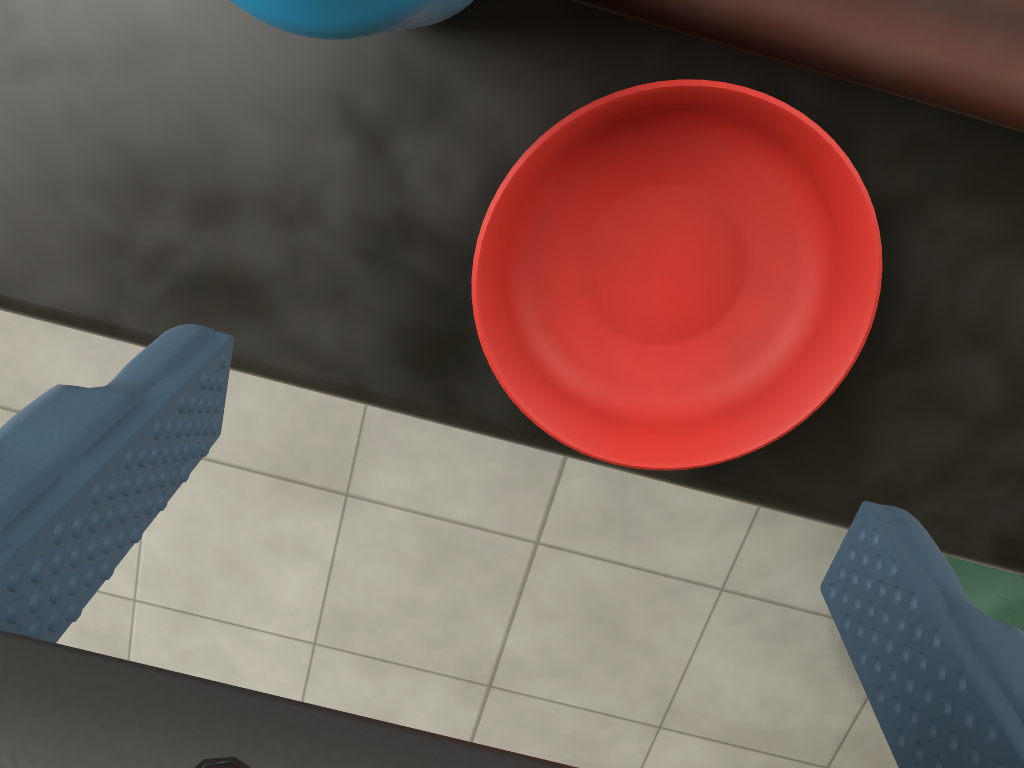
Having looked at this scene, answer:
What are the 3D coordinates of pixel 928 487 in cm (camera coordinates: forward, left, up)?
(29.1, -14.0, -3.5)

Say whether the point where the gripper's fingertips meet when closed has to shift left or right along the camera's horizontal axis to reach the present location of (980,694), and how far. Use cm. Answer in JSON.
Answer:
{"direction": "right", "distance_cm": 5.4}

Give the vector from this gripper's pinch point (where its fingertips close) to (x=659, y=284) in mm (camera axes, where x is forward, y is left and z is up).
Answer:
(108, -39, 44)

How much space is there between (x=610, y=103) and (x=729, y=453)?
10.5cm

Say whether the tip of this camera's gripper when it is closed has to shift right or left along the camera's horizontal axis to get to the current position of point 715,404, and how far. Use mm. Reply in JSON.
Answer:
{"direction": "right", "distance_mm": 58}

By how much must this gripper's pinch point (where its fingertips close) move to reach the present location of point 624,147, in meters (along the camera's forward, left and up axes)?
(0.089, -0.026, 0.080)

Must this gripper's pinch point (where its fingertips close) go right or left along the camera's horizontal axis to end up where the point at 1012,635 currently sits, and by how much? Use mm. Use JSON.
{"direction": "right", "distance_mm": 65}

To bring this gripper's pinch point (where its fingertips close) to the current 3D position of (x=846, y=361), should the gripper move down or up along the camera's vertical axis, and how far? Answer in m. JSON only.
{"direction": "up", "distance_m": 0.021}

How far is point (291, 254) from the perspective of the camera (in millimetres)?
270

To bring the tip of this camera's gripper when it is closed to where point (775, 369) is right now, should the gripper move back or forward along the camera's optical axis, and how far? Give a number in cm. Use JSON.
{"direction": "forward", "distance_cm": 10.8}

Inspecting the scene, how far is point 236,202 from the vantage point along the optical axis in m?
0.264

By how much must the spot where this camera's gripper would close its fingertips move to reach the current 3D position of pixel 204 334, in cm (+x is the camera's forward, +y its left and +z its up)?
(-1.2, 5.5, 2.3)

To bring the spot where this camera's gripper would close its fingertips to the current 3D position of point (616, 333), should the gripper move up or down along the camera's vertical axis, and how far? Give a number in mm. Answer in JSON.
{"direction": "up", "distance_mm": 30}

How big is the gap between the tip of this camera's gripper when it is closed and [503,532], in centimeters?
119.3

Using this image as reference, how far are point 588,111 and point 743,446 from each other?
0.106 meters

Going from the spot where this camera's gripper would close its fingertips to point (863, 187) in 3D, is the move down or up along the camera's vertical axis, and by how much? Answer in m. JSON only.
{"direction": "up", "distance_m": 0.065}

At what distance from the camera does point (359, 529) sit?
133.7 cm

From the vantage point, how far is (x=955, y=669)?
0.376ft

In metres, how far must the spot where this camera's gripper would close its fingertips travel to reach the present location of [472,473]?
1.142

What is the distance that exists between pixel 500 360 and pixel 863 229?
0.103 m
